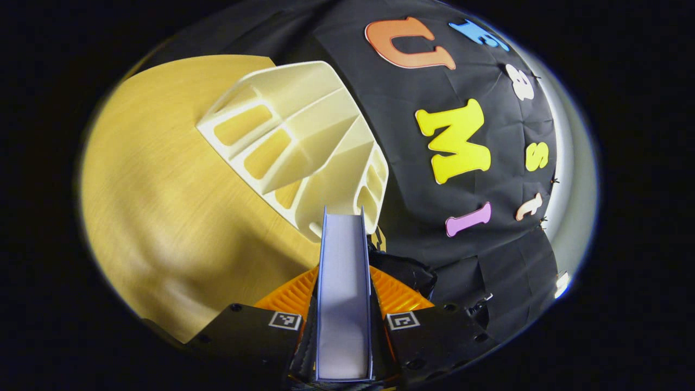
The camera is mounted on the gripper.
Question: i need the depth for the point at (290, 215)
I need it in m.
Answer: Maybe 0.321 meters.

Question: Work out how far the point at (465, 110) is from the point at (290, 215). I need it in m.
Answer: Around 0.700 meters, point to point.

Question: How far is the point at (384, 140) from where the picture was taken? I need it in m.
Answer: The point at (384, 140) sits about 0.570 meters away.

